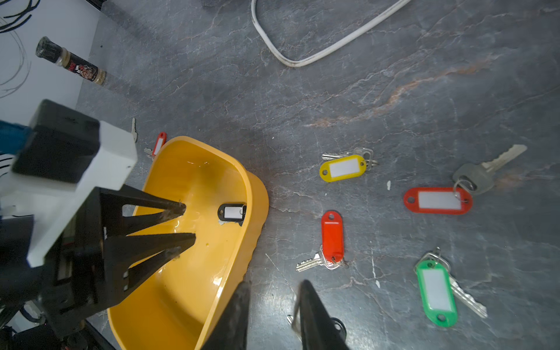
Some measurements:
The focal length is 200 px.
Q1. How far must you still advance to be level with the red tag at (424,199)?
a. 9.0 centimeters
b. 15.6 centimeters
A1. a

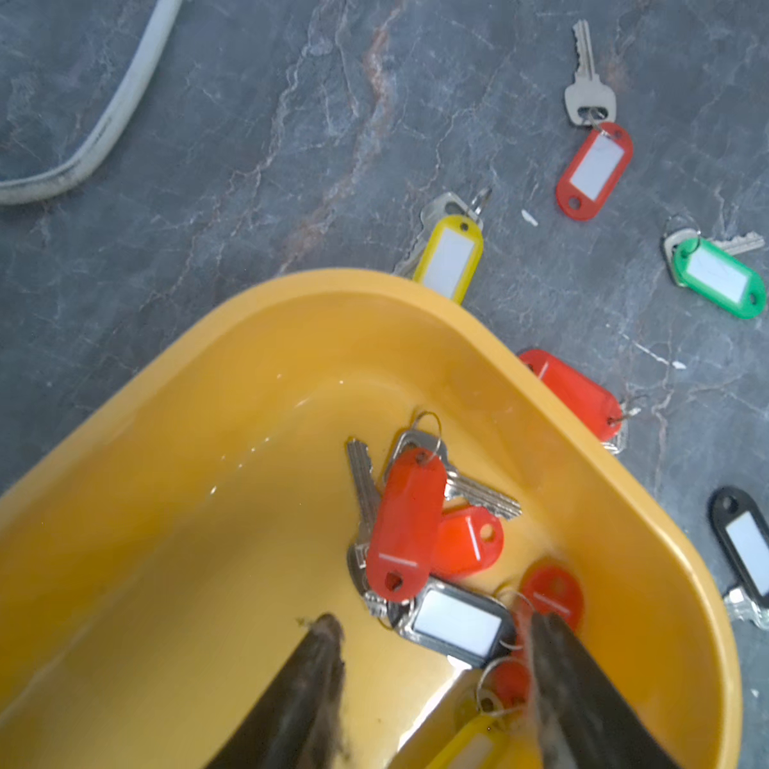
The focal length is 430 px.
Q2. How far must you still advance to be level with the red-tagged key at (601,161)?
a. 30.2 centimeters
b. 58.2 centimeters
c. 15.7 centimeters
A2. c

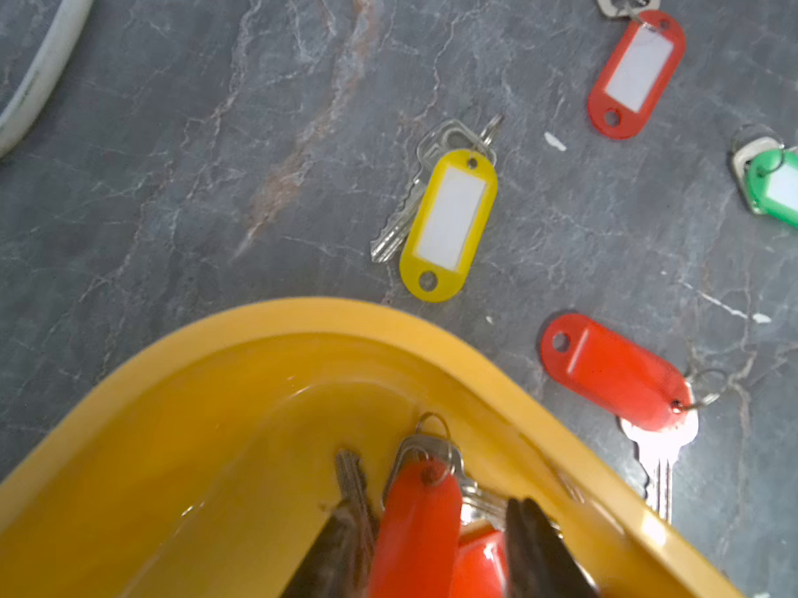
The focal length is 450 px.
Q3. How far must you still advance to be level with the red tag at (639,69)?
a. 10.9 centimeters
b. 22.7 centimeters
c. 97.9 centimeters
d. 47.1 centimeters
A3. a

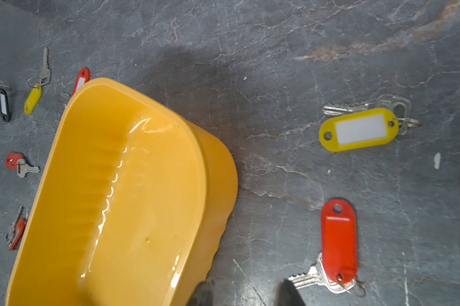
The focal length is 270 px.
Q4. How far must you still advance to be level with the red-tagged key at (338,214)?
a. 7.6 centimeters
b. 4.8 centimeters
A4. a

